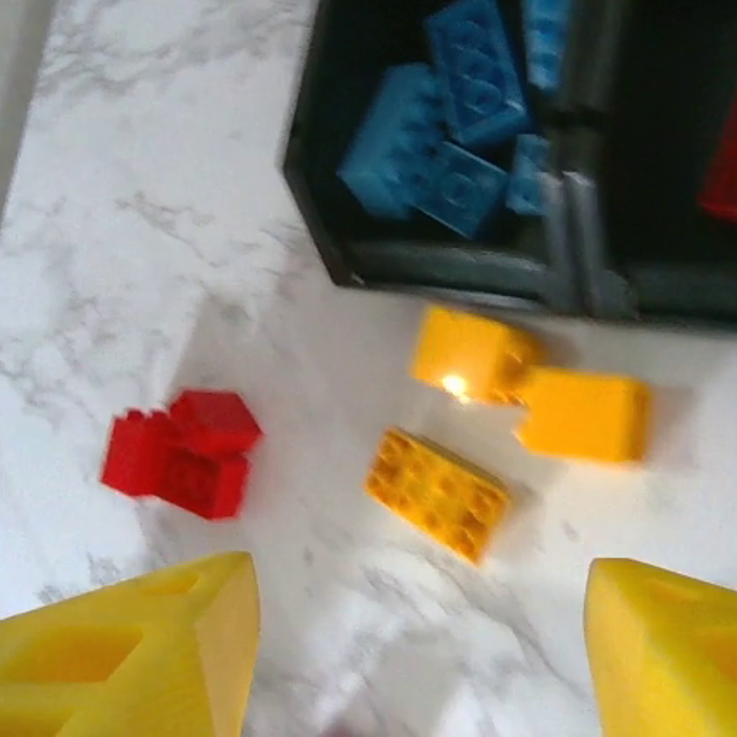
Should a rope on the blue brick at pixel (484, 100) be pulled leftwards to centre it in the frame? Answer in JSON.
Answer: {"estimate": "yes"}
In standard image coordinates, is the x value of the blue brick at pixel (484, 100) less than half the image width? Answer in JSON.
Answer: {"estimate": "no"}
